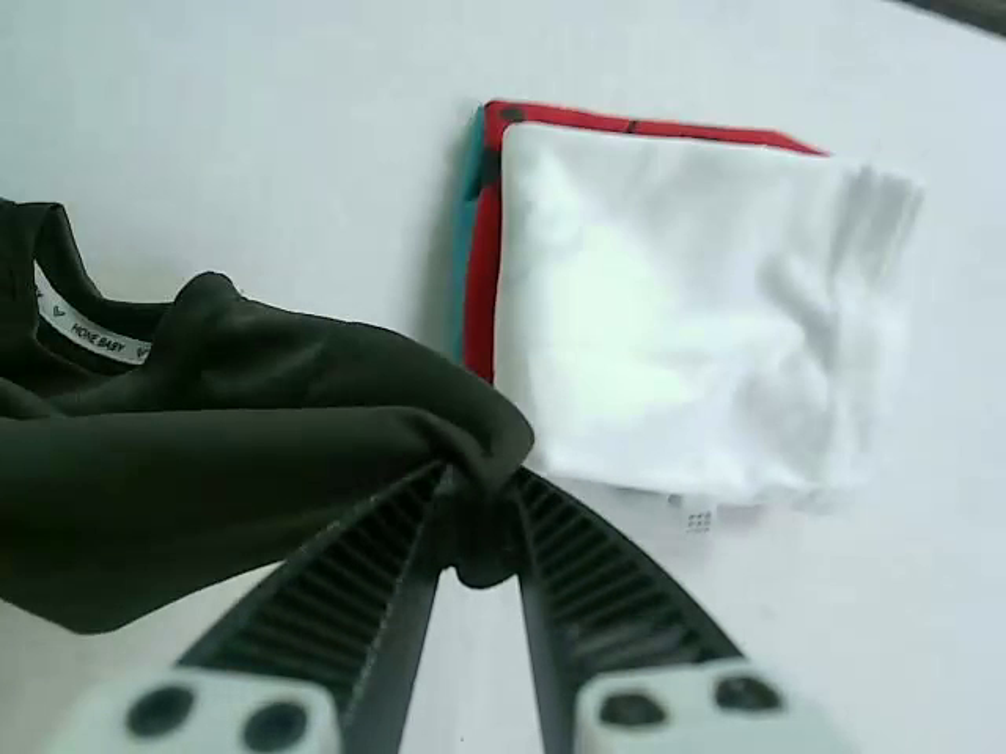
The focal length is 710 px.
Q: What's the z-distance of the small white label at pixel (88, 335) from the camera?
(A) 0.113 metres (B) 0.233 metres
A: B
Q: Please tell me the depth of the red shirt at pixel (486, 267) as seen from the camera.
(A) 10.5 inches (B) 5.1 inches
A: A
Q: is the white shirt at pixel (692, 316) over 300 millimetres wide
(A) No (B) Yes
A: A
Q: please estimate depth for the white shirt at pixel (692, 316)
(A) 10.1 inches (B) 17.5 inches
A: A
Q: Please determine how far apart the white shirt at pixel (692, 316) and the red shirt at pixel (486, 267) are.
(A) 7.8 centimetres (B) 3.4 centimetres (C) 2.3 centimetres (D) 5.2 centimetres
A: A
